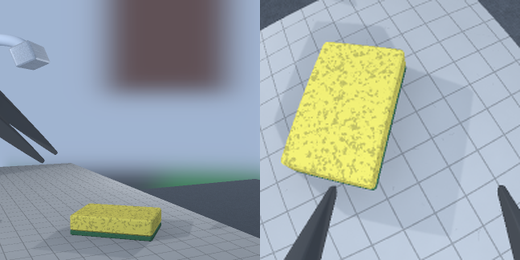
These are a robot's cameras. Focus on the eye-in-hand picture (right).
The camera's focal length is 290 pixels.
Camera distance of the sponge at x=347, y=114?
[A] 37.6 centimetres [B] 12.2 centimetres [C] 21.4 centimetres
[C]
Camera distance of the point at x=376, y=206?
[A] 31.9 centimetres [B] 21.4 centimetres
[B]
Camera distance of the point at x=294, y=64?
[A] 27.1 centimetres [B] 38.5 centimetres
[A]
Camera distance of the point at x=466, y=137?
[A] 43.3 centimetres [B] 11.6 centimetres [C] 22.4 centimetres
[C]
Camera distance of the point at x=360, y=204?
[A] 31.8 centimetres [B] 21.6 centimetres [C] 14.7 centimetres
[B]
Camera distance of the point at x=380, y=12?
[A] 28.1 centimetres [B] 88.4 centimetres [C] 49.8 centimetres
[A]
